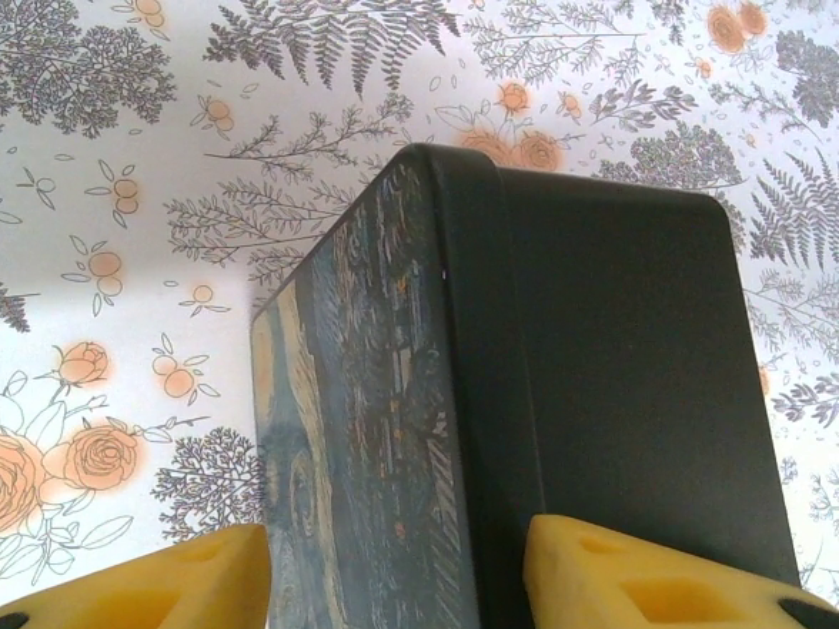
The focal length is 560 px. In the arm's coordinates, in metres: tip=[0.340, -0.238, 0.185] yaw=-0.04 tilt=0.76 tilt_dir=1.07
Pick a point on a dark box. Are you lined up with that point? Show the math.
Dark box: at (504, 345)
Spot straight below the gripper: (249, 496)
Error right in the image: about 0.018 m
Error up in the image: about 0.034 m
Image right, in the arm's axes = (cos(yaw), sin(yaw)) = (cos(-0.04), sin(-0.04)) = (0.999, -0.040)
Image up, in the arm's axes = (-sin(yaw), cos(yaw)) = (0.040, 0.999)
Move = error right * image right + error up * image up = 0.018 * (0.999, -0.040) + 0.034 * (0.040, 0.999) = (0.019, 0.033) m
Target = tip + move = (0.340, -0.238) + (0.019, 0.033) = (0.359, -0.205) m
Distance to move = sqrt(0.019^2 + 0.033^2) = 0.038 m
Lined up (within 0.02 m)? 0.038 >= 0.02, so no
